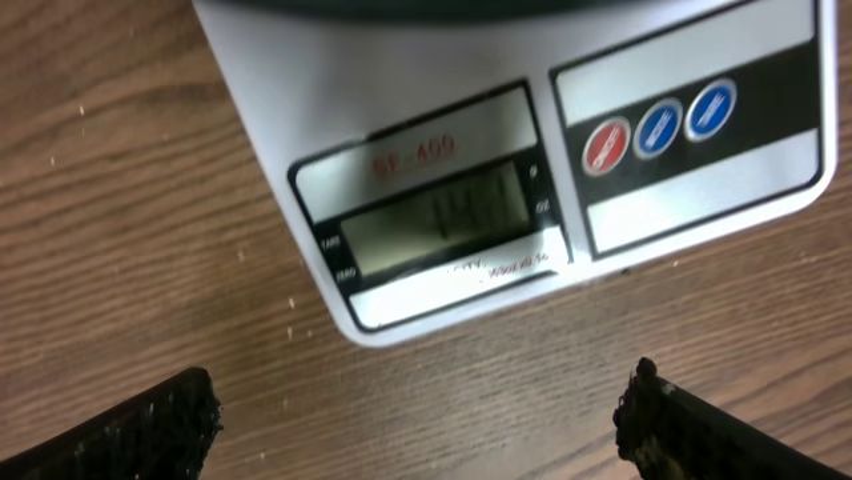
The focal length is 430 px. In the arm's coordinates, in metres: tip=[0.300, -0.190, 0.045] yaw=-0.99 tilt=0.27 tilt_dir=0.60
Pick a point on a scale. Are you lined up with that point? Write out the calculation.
Scale: pixel (439, 80)
Going straight down, the gripper lands at: (425, 326)
Gap right in the image ≈ 0.002 m
Gap up in the image ≈ 0.070 m
Image right, in the arm's axes = (cos(yaw), sin(yaw)) = (cos(-0.99), sin(-0.99)) = (0.549, -0.836)
Image up, in the arm's axes = (-sin(yaw), cos(yaw)) = (0.836, 0.549)
Move = gap right × image right + gap up × image up = 0.002 × (0.549, -0.836) + 0.070 × (0.836, 0.549) = (0.060, 0.037) m
Target = tip + move = (0.300, -0.190) + (0.060, 0.037) = (0.360, -0.153) m
Distance to move = √(0.060² + 0.037²) = 0.070 m
Lined up (within 0.02 m)? 0.070 ≥ 0.02, so no
